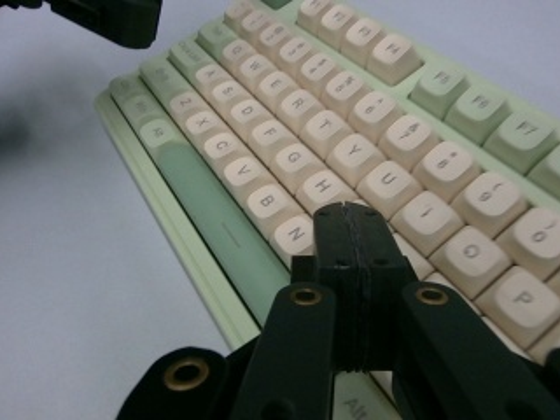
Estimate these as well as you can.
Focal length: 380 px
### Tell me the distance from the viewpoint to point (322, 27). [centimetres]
Approximately 18.5 cm.

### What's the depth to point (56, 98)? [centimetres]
Approximately 26.7 cm.

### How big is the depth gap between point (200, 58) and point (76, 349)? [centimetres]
Approximately 4.2 cm.

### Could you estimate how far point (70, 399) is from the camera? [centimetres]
Approximately 15.0 cm.

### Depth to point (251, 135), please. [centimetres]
Approximately 16.4 cm.

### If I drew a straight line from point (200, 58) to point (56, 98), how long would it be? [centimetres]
Approximately 12.5 cm.

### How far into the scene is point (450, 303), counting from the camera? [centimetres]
Approximately 6.4 cm.

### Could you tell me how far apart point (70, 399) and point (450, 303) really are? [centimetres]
Approximately 14.9 cm.

